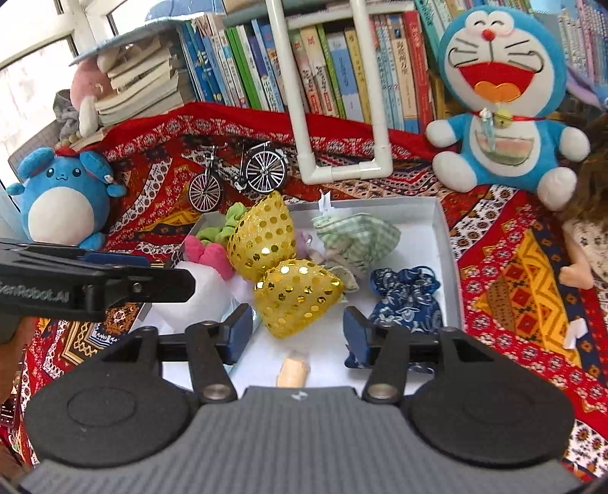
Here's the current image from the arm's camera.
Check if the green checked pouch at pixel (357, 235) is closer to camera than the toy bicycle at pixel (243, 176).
yes
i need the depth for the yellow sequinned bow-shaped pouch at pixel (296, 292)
20.9 centimeters
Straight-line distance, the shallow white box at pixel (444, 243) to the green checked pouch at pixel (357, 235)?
8.9 centimeters
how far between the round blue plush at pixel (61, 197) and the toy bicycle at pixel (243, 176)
34.8 centimeters
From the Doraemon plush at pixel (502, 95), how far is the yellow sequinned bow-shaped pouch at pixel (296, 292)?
29.9 centimeters
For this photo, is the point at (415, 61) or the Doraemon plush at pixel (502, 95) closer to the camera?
the Doraemon plush at pixel (502, 95)
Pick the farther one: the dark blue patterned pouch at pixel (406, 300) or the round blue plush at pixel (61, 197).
the round blue plush
